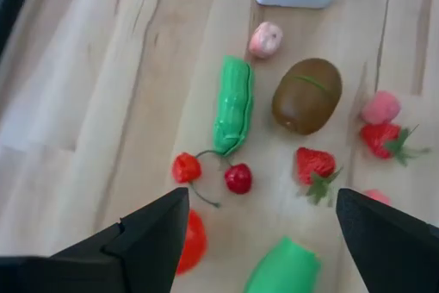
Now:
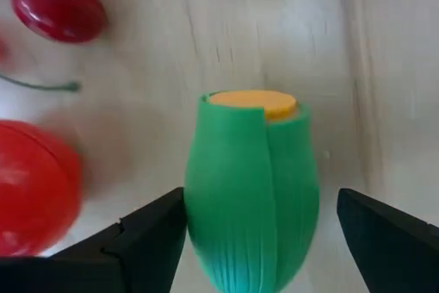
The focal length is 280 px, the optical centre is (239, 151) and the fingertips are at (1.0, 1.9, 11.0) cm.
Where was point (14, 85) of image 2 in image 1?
[194, 193]
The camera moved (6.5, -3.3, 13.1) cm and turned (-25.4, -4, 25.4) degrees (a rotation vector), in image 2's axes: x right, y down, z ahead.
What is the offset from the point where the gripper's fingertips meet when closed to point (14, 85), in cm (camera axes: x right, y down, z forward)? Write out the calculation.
Match in image 1: (194, 193)
Lens distortion: small
With the camera's turn undone = (194, 193) rotated by (25.4, 4, -25.4) degrees = (208, 82)
Parallax in x = 208 - 14 = 194 px
Pixels from centre = 208 - 239 = -31 px
Depth = (focal length · move right - pixels from centre · move ahead) / parallax = (280 · 6.5 - (-31) · 13.1) / 194 = (1820 - (-406.1)) / 194 = 2226.1 / 194 = 11.5 cm
Right of the camera ≈ -9.4 cm
Down from the camera ≈ -2.7 cm
Offset = (right, down, depth) - fingertips = (-9.4, -2.7, 11.5) - (1.0, 1.9, 11.0) = (-10.4, -4.6, 0.5) cm
Is that point where the fingertips would close? no
